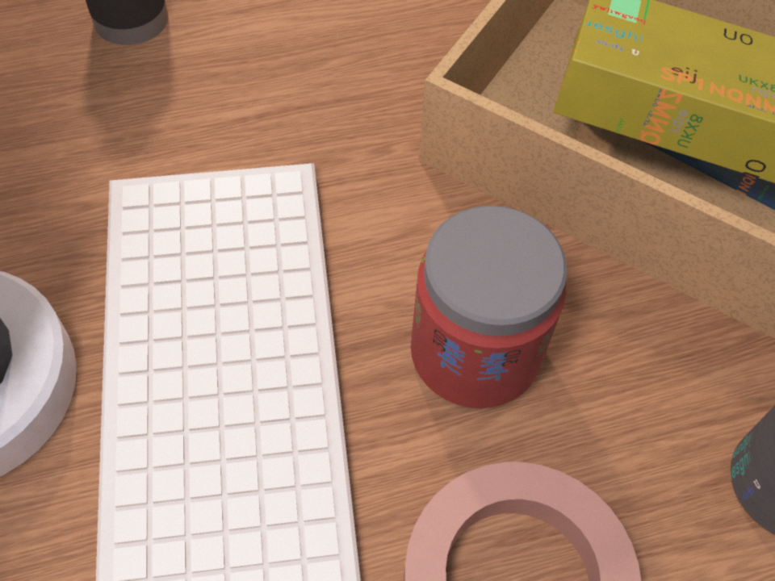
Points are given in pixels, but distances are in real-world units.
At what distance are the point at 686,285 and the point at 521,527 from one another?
0.184m

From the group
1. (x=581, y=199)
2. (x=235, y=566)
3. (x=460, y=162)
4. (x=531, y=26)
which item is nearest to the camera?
(x=235, y=566)

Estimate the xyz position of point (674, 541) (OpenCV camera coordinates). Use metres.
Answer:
(0.151, 0.132, 0.481)

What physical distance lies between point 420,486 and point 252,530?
0.304 ft

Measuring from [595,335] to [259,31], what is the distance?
1.086 feet

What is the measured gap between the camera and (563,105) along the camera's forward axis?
1.771 feet

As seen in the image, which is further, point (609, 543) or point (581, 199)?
point (581, 199)

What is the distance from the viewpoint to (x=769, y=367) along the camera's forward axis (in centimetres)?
53.6

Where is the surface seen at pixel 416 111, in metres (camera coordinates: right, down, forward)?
(0.020, -0.124, 0.631)

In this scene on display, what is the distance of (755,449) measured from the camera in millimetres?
465

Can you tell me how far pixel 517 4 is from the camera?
24.04 inches

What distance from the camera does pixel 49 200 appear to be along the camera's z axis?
23.03 inches

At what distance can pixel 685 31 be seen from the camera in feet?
1.814

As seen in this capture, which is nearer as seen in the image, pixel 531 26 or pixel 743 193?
pixel 743 193

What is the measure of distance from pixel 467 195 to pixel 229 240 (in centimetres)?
15.7

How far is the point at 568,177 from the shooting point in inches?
21.24

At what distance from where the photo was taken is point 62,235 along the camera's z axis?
571mm

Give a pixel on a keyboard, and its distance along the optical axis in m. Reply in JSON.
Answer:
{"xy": [221, 385], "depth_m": 0.506}
